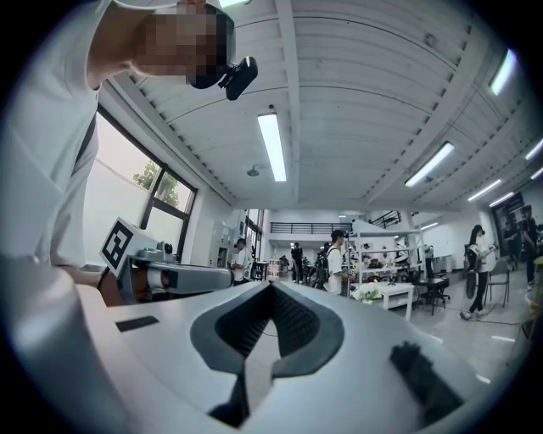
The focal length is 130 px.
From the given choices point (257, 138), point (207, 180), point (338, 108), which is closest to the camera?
point (338, 108)

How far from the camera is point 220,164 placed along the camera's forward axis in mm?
2398

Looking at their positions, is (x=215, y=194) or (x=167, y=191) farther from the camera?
(x=215, y=194)

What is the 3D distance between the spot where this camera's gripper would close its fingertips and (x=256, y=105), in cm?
187.0

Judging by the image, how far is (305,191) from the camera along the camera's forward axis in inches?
125.36

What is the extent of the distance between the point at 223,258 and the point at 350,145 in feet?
10.889

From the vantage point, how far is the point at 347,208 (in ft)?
10.718

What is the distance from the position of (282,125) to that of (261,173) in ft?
3.887

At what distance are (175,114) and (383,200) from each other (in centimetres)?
514.5

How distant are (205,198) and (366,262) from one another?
413.8cm

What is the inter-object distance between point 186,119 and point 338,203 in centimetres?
380.9

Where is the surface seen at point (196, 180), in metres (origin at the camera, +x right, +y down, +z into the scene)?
(-1.616, -0.786, 2.412)

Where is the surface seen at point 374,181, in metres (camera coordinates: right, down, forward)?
(2.332, -0.838, 2.438)

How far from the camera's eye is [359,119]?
126.0 centimetres

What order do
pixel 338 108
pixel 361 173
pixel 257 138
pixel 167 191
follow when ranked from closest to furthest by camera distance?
pixel 338 108
pixel 257 138
pixel 167 191
pixel 361 173

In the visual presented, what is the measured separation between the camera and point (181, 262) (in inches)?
87.61

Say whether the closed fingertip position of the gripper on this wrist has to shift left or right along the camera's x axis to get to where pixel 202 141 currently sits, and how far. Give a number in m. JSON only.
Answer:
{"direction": "left", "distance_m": 1.174}

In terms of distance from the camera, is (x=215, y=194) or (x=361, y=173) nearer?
(x=361, y=173)

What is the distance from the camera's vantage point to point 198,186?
8.525ft

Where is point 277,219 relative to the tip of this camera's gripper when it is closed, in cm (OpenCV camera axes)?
(21.5, -0.9, 546.4)

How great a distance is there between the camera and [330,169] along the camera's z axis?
7.555ft

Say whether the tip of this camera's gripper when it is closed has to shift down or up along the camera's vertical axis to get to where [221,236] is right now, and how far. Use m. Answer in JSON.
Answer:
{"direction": "down", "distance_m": 0.349}

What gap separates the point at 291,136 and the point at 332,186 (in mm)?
1666

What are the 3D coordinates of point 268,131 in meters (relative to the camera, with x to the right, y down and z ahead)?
(-0.051, -0.968, 1.274)

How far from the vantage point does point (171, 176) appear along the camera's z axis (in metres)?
2.063

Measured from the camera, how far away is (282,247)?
5.665m

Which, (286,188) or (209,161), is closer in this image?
(209,161)
